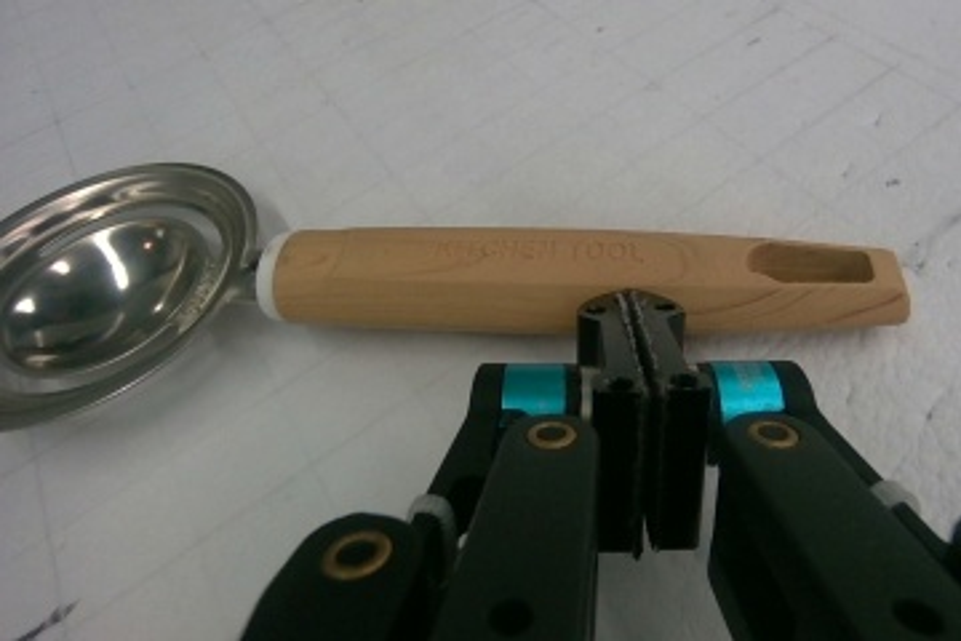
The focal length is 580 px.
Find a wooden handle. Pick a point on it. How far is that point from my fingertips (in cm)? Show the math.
Where the fingertips would meet: pixel (611, 353), depth ≈ 11.2 cm
Wooden handle: pixel (431, 279), depth ≈ 10.0 cm
Ahead = object depth - fingertip depth = 10.0 - 11.2 = -1.2 cm
Right of the fingertips ≈ -3.2 cm
Down from the fingertips ≈ -1.3 cm
Total distance = sqrt(ahead^2 + right^2 + down^2) = sqrt((-1.2)^2 + (-3.2)^2 + (-1.3)^2) = 3.7 cm
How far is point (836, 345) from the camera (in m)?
0.109
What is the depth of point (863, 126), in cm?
13.7
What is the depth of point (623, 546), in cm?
7.5
